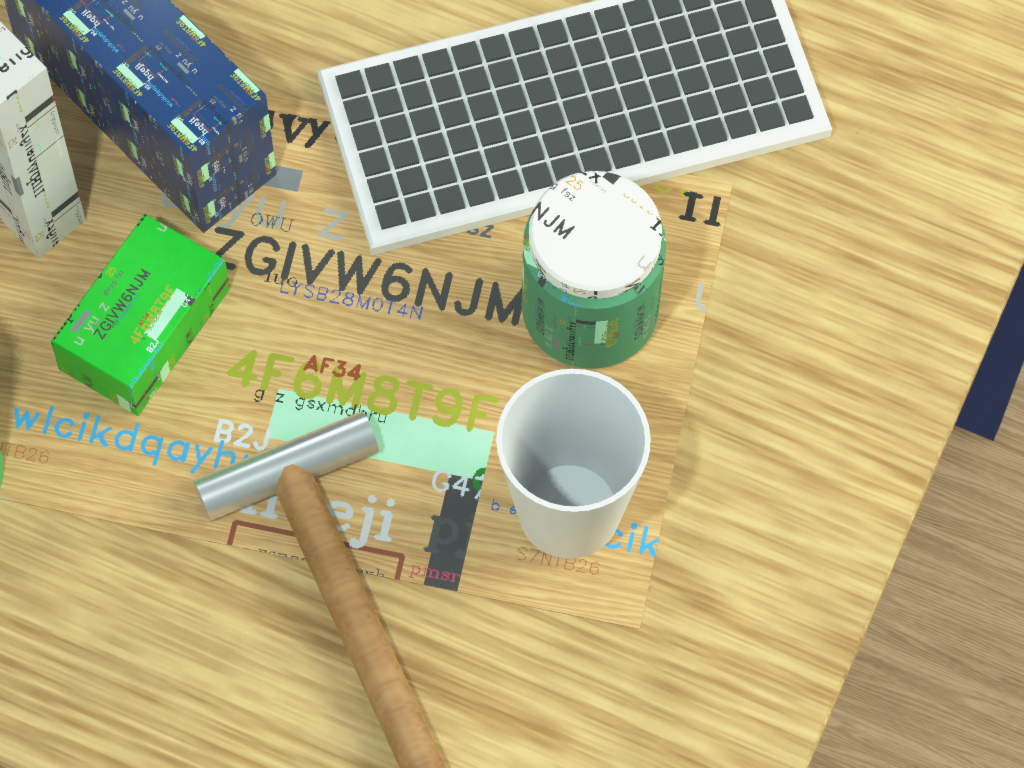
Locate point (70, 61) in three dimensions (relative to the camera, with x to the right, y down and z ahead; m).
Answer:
(-0.272, -0.199, 2.054)

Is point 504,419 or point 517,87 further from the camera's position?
point 517,87

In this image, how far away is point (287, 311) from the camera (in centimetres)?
206.2

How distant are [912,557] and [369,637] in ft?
3.76

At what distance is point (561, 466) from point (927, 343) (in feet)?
0.79

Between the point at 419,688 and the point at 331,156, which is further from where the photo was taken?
the point at 331,156

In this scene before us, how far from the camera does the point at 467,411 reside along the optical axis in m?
2.04

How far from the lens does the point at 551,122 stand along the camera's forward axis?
2095 mm

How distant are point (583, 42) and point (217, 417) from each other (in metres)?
0.34

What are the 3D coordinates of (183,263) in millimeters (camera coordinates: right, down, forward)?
(-200, -73, 2025)

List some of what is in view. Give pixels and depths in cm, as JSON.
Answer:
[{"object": "keyboard", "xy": [564, 108], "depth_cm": 210.0}, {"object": "box", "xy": [141, 314], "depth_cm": 201.1}]

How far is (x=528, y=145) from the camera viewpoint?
6.852 ft

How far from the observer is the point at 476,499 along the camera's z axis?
79.27 inches

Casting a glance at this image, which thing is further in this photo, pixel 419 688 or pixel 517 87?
pixel 517 87

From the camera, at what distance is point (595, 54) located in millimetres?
2114

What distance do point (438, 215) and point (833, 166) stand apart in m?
0.25

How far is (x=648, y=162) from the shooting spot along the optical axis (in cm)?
208.8

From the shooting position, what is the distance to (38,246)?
6.762ft
